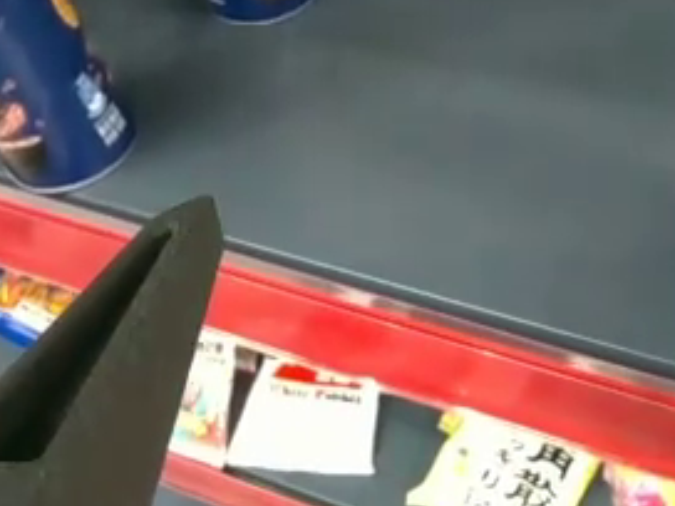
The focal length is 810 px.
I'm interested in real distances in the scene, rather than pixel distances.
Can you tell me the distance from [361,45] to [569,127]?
127mm

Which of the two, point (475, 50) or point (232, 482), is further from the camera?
point (232, 482)

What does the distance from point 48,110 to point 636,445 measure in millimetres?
280

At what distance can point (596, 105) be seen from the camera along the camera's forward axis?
37.2 centimetres

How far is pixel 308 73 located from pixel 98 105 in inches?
4.07

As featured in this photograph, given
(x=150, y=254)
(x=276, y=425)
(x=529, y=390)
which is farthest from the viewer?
(x=276, y=425)

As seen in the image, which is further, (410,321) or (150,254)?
(410,321)

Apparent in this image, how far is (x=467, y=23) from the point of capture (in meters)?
0.430

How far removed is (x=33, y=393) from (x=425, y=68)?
353mm

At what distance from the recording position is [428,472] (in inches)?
28.13

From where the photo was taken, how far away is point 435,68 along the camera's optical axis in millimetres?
412

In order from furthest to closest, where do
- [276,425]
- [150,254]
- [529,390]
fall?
[276,425]
[529,390]
[150,254]

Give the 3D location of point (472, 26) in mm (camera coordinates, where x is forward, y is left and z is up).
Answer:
(427, -72, 119)

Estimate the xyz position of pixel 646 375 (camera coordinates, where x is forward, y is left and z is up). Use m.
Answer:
(0.279, -0.110, -0.045)

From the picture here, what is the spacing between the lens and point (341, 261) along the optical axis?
347 millimetres

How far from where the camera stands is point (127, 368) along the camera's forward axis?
88 millimetres

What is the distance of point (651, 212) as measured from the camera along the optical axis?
32.6 cm

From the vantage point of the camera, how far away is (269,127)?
0.410 m

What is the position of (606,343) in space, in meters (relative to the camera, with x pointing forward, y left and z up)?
(0.293, -0.100, -0.034)

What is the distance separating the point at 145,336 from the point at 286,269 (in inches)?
10.12

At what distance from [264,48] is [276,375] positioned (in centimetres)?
39.0

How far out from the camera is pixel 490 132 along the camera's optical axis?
0.375m

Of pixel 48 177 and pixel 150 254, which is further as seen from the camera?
pixel 48 177
